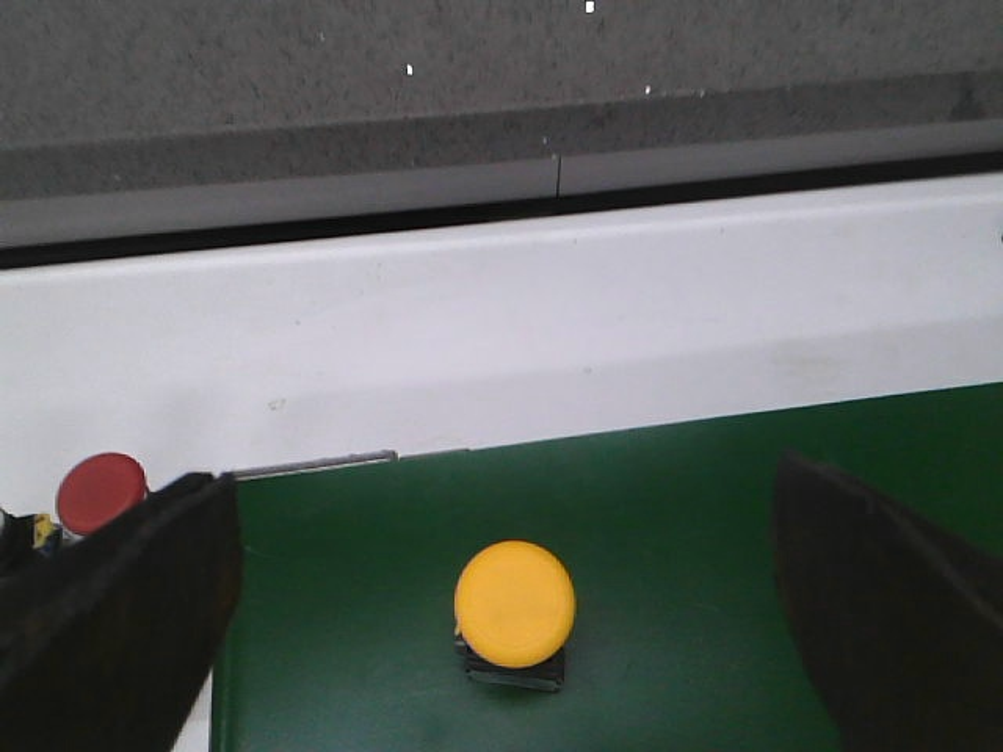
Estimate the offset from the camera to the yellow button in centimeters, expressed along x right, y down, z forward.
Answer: (0.4, 8.4, 24.9)
